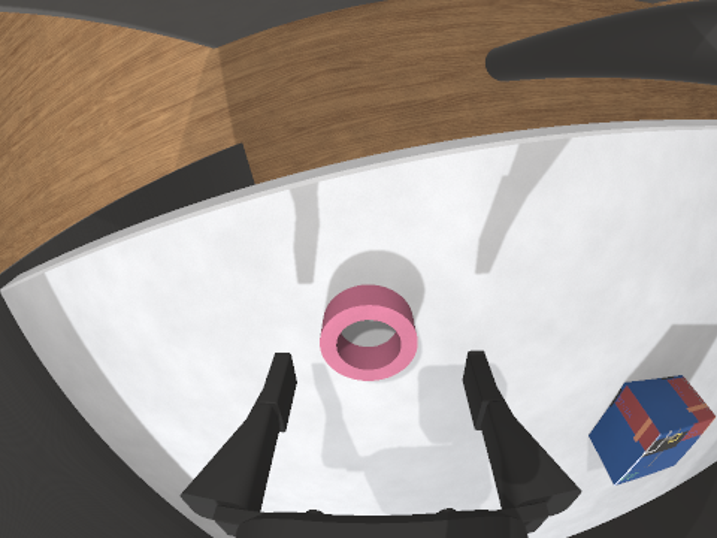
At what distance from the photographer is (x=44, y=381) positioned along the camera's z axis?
0.712 feet

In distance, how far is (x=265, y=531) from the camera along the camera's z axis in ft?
0.219

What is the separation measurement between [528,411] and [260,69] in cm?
86.3

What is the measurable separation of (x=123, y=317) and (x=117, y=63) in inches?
37.20

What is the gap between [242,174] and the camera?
80.2 cm

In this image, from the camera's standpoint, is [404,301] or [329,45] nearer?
[404,301]

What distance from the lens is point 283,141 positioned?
82.7 centimetres

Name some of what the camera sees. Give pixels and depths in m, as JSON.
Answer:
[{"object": "box", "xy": [649, 426], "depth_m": 0.178}]

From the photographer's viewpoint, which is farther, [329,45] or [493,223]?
[329,45]

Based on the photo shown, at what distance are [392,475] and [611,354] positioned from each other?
19.8 cm

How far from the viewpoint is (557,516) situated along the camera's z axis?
13.35 inches

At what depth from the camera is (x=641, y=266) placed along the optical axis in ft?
0.560

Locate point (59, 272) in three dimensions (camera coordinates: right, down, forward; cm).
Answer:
(-19.9, 0.2, 17.7)

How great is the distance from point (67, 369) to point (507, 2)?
1.045m

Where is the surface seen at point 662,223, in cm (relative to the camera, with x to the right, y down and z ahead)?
(18.3, -2.8, 15.7)

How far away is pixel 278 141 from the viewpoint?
2.712ft

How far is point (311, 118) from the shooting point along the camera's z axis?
80.2 cm

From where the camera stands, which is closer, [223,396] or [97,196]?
[223,396]
